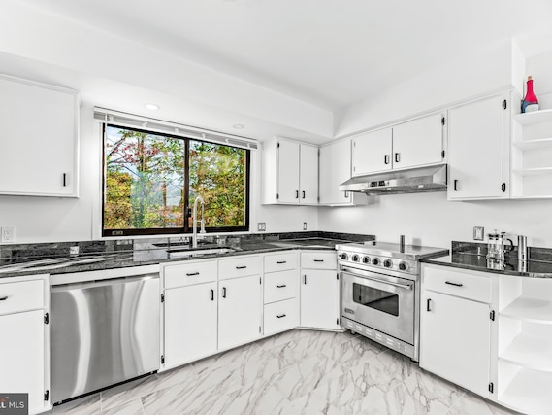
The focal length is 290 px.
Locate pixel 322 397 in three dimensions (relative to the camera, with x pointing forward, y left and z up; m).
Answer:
(2.06, -0.33, -1.37)

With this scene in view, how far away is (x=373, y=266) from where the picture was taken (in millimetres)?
2780

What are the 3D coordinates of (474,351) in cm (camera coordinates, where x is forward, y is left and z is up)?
(208, -143, -103)

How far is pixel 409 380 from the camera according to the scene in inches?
90.1

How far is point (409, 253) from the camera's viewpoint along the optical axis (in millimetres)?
2528

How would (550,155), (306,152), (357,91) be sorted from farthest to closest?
(306,152), (357,91), (550,155)

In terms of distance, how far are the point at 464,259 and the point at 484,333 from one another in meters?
0.57

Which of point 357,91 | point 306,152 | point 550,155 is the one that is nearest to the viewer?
point 550,155

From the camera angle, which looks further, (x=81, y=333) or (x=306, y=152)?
(x=306, y=152)

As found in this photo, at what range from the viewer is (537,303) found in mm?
2213

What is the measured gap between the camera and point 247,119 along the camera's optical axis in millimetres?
2849

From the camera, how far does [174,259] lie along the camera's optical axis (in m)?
2.33

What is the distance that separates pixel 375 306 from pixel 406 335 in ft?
1.21

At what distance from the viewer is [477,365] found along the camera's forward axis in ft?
6.77

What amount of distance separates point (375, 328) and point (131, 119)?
10.2 ft

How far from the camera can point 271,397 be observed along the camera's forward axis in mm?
2072

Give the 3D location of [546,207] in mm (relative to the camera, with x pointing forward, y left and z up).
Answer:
(2294, -2135, 0)

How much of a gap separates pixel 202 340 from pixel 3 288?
4.72 feet

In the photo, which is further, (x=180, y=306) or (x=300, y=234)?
(x=300, y=234)

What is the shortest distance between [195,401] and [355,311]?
1.72 meters

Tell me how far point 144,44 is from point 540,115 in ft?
9.91

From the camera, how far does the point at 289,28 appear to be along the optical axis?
202 cm

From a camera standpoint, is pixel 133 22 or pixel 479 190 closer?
pixel 133 22
